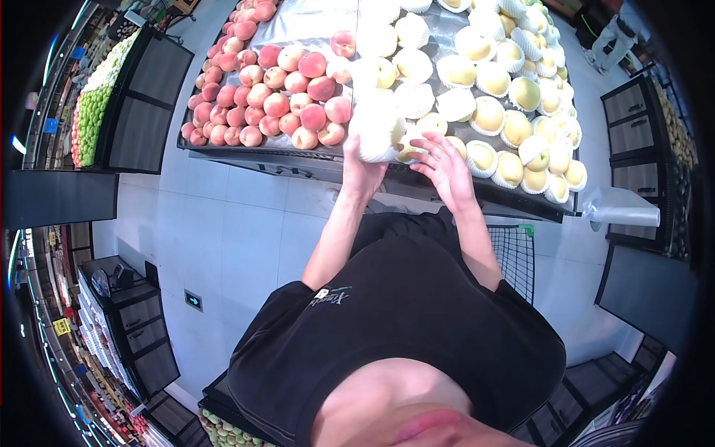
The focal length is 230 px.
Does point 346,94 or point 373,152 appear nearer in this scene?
point 373,152

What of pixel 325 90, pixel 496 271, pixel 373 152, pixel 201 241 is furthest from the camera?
pixel 201 241

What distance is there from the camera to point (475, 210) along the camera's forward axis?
36.1 cm

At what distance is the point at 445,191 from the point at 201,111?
83.6cm

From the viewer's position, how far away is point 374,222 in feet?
1.893

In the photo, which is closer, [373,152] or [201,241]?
[373,152]

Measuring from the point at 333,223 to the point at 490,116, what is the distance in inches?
19.58

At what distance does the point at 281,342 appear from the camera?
0.768ft

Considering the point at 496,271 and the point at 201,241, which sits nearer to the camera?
the point at 496,271

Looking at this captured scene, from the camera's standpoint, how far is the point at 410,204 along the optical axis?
1.702 m

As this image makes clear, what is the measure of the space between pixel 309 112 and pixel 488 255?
532mm

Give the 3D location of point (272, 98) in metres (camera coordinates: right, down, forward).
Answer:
(-0.238, -0.358, 0.568)

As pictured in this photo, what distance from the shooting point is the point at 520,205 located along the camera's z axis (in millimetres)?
673

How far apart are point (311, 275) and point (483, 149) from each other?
54.2cm

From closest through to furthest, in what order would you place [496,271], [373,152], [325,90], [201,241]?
[373,152], [496,271], [325,90], [201,241]

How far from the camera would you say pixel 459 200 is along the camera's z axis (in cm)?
36.1

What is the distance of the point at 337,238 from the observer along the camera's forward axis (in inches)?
16.61

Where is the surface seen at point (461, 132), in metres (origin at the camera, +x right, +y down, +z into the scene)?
(0.308, -0.259, 0.578)

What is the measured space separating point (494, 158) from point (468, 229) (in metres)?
0.305

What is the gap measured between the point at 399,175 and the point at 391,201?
202 millimetres

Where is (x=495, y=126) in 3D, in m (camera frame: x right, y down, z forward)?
(0.386, -0.259, 0.503)

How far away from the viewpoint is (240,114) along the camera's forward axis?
2.056 ft

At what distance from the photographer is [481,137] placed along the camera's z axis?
0.563 meters
